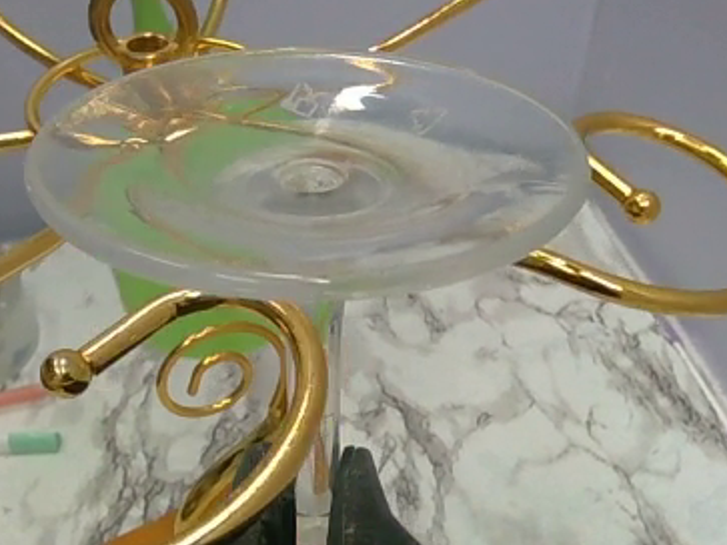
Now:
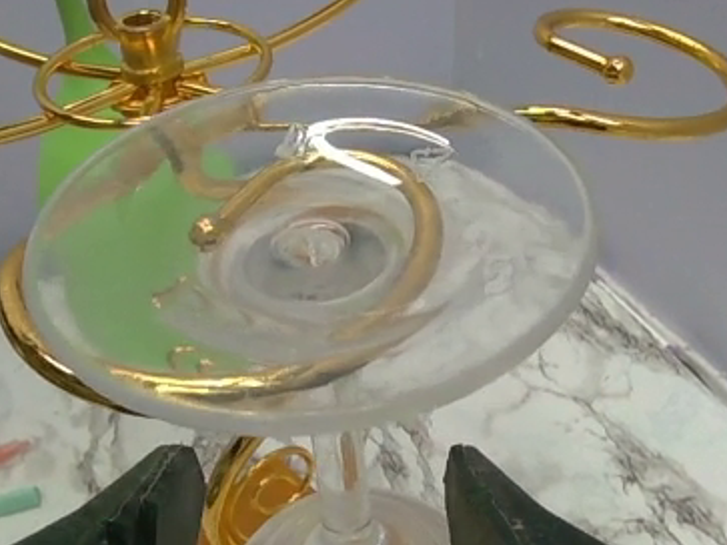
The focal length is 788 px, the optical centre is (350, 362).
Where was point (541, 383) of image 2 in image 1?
[584, 442]
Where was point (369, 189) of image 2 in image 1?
moved
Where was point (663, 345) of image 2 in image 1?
out of view
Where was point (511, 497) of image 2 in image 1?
on the gripper
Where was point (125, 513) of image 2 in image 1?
on the gripper
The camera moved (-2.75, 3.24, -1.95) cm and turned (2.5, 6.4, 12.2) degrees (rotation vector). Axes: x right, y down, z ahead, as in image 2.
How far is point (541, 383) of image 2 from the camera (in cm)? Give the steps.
Match in image 1: (584, 442)
Lens distortion: small
Corrected for the turn = (584, 442) rotated by (-2.5, -6.4, -12.2) degrees = (507, 433)
Shift in y = 433 − 383 = 50 px
Pixels from centre = 433 − 362 = 71 px
Depth = (focal length × move down − pixels from centre × move ahead) ÷ shift = (788 × 3.24 − 71 × (-1.95)) ÷ 50 = (2553.12 − (-138.45)) ÷ 50 = 2691.57 ÷ 50 = 53.8 cm
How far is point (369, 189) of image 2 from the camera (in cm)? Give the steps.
Match in image 1: it moved, so can't triangulate
Depth by eye ≈ 10.8 cm
